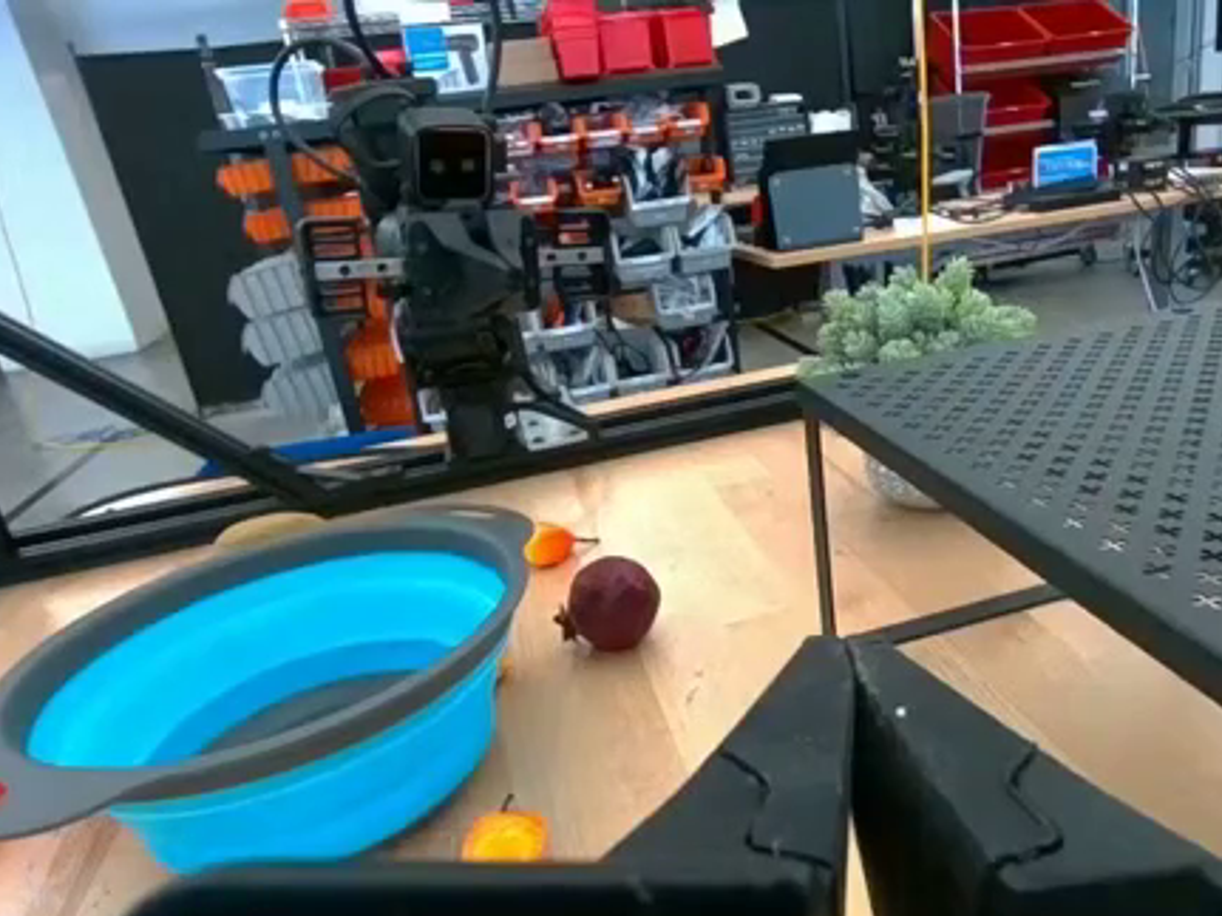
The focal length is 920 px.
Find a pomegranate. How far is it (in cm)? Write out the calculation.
Pixel: (611, 611)
Endpoints: (593, 645), (632, 560)
Size in pixels = √((632 − 593)² + (645 − 560)²) = 94 px
True size ≈ 4.1 cm
Depth = focal length × true size ÷ size in pixels = 920 × 4.1 ÷ 94 = 40.1 cm
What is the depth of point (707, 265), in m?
2.411
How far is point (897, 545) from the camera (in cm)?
46.4
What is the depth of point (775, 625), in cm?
41.1
